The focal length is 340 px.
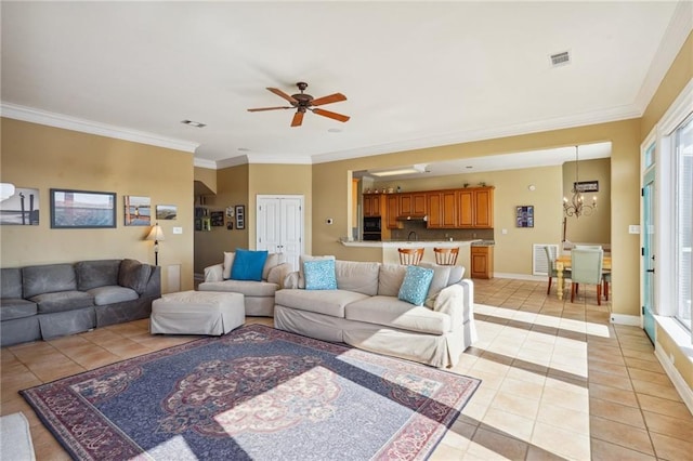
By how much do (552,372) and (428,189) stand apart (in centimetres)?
726

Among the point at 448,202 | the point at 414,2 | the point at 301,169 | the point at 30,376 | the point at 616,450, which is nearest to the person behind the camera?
the point at 616,450

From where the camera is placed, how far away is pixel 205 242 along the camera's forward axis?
334 inches

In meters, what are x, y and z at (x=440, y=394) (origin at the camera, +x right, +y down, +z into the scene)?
(0.72, 1.27, 2.65)

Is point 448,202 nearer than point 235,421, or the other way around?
point 235,421

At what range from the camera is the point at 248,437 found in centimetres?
212

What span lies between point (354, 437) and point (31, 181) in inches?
207

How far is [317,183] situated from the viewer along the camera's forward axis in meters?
7.50

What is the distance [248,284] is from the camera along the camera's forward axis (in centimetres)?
507

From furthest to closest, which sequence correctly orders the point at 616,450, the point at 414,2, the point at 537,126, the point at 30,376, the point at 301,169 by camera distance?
the point at 301,169
the point at 537,126
the point at 30,376
the point at 414,2
the point at 616,450

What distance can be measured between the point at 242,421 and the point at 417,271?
2.19 meters

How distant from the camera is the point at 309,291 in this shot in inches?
168

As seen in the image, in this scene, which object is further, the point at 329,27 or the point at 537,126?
the point at 537,126

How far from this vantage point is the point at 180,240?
20.7ft

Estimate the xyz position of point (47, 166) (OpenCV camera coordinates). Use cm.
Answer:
(-411, -88, 472)

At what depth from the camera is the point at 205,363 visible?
3.28m

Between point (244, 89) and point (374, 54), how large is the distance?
1.61 metres

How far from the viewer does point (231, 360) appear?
10.9 ft

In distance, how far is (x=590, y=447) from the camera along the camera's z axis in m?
2.03

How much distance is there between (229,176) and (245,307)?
13.0ft

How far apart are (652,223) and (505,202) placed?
5009mm

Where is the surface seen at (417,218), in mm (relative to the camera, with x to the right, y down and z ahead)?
(2059, -362, 9992)

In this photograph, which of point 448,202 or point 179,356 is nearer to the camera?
point 179,356
